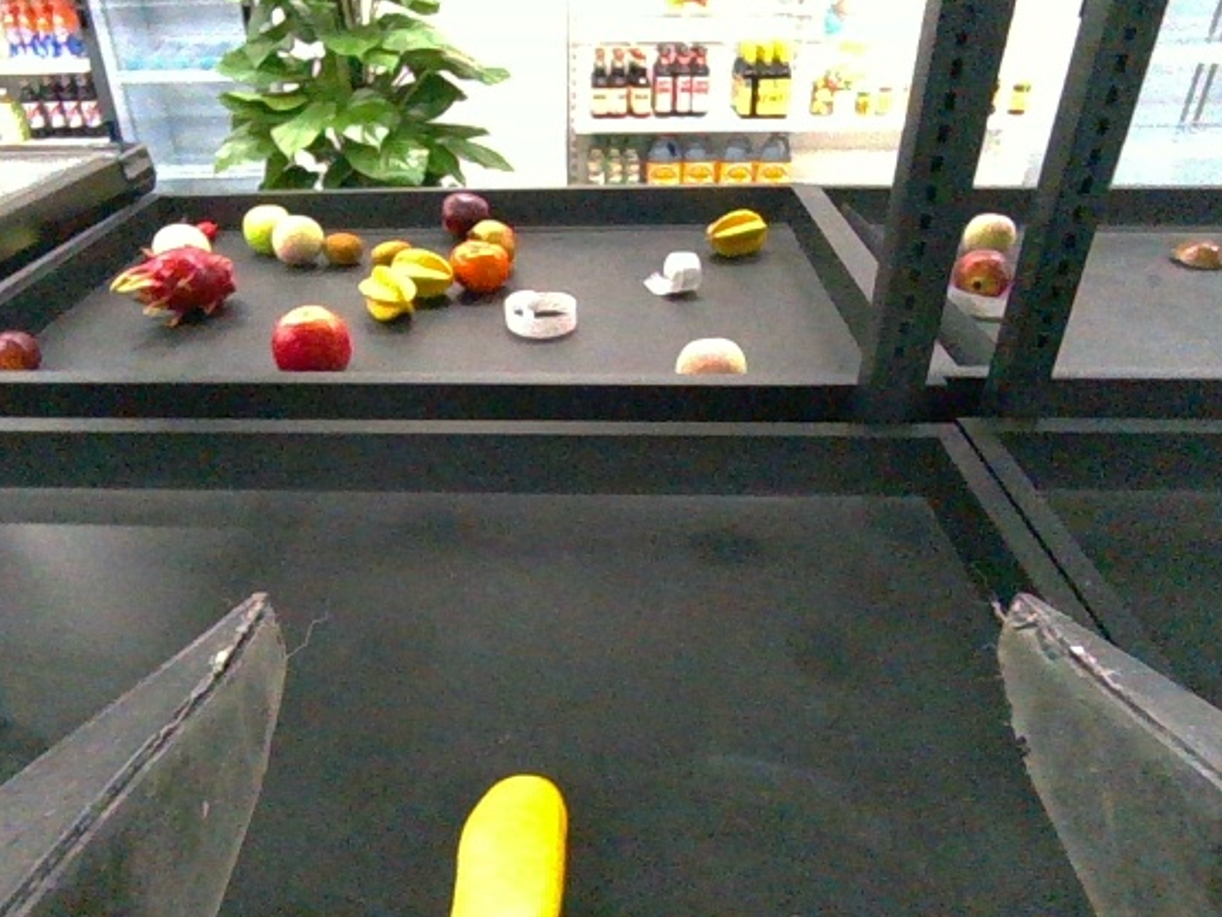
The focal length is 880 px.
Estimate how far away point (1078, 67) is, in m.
0.705
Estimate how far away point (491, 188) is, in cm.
150.8
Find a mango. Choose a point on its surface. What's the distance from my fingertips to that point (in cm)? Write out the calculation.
Where the fingertips would meet: at (620, 615), depth ≈ 10.0 cm
Mango: at (510, 858), depth ≈ 48.1 cm
Ahead = object depth - fingertip depth = 48.1 - 10.0 = 38.1 cm
Right of the fingertips ≈ -3.0 cm
Down from the fingertips ≈ 22.1 cm
Total distance = √(ahead² + right² + down²) = √(38.1² + (-3.0)² + 22.1²) = 44.1 cm
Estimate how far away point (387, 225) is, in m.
1.558
